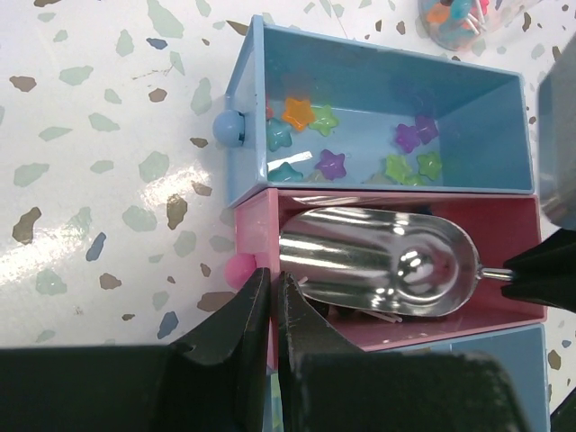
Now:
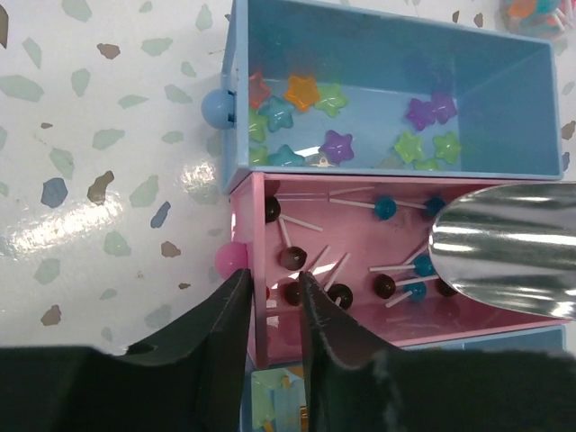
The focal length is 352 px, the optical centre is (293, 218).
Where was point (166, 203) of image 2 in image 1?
[102, 234]
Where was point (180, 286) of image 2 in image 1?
[124, 318]
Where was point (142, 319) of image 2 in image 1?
hidden
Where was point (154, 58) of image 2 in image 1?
[74, 88]
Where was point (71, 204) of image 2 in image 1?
out of view
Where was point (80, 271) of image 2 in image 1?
[11, 315]
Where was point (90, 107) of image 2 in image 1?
[7, 143]
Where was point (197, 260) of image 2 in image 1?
[140, 289]
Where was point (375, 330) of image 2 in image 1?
hidden
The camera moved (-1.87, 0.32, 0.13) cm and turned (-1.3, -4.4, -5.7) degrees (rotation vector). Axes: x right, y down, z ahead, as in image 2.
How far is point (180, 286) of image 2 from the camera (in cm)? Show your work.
Match in image 1: (124, 318)
Lens distortion: small
Without the rotation = (124, 318) rotated by (1.3, 4.4, 5.7) degrees = (149, 291)
Parallax in x = 149 - 180 = -31 px
Pixels from centre = 149 - 293 = -144 px
Depth = (focal length × move right - pixels from centre × move ahead) / parallax = (352 × (-1.87) - (-144) × 0.13) / (-31) = (-658.24 - (-18.72)) / (-31) = -639.52 / (-31) = 20.6 cm
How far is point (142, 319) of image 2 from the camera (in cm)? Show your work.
Match in image 1: hidden, so can't triangulate
Estimated depth ≈ 19.1 cm
